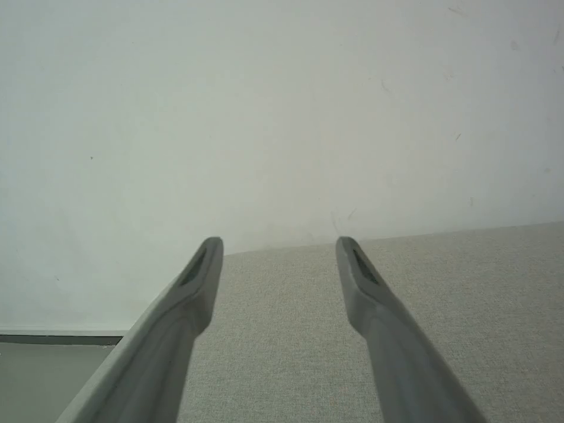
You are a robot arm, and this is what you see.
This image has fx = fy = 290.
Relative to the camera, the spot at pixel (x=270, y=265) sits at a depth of 462 mm.
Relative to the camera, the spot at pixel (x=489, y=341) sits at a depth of 239 mm.
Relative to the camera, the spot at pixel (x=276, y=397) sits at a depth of 249 mm.
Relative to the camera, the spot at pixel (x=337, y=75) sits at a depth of 449 mm.
